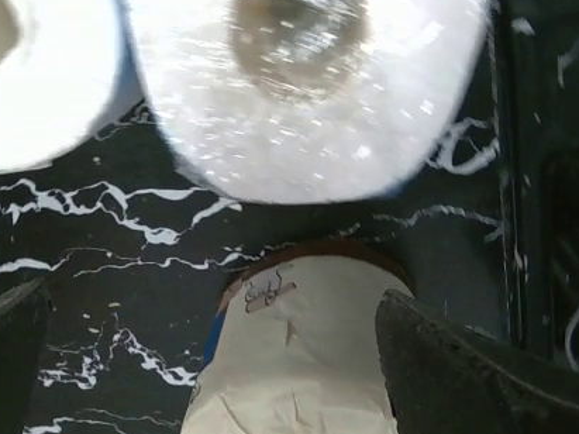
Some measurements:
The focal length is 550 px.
If I'm looking through this camera, how far away is the surface at x=175, y=185 in metres?
approximately 0.304 metres
Depth estimate for the surface at x=168, y=200, please. (in metres)
approximately 0.309 metres
How far back from the lens is the surface at x=390, y=282 in metres?
approximately 0.285 metres
Please report the distance between the lens and the surface at x=259, y=355. (in metres)
approximately 0.232 metres
I'm trying to figure out if the surface at x=321, y=40 or the surface at x=548, y=65 is closer to the camera. Which?
the surface at x=321, y=40
